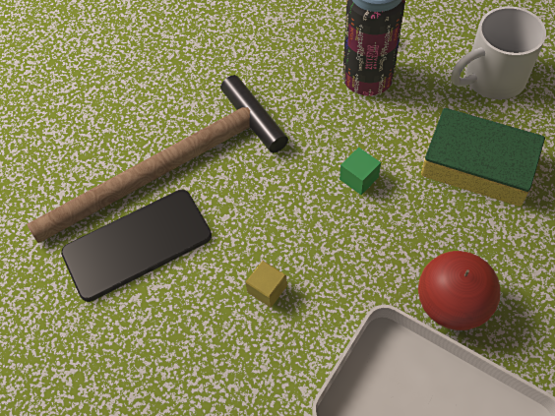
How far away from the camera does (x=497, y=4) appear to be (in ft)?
2.958

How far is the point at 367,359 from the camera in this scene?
67.6 centimetres

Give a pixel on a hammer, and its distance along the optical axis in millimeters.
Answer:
(168,159), 778 millimeters

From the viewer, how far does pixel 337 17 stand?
904mm

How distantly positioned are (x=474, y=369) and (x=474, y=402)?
3.2cm

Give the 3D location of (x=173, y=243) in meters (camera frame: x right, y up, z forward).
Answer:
(-0.112, -0.038, 0.743)

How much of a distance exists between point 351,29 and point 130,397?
1.474ft

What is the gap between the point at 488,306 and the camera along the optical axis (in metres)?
0.642

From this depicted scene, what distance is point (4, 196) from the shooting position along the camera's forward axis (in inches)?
31.19

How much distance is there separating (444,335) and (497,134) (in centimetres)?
24.0

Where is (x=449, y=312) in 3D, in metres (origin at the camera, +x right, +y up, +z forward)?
(0.159, -0.097, 0.643)

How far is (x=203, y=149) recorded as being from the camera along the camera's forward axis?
0.793 meters

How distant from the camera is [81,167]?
0.807 metres

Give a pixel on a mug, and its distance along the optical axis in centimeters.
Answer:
[497,65], 77.9 centimeters

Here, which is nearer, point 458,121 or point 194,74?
point 458,121

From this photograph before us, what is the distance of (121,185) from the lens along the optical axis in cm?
76.4

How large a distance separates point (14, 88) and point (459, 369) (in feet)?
2.066

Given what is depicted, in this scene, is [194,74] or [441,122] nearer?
[441,122]

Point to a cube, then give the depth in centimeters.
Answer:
(266, 283), 69.1 centimeters

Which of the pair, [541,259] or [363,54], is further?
[363,54]
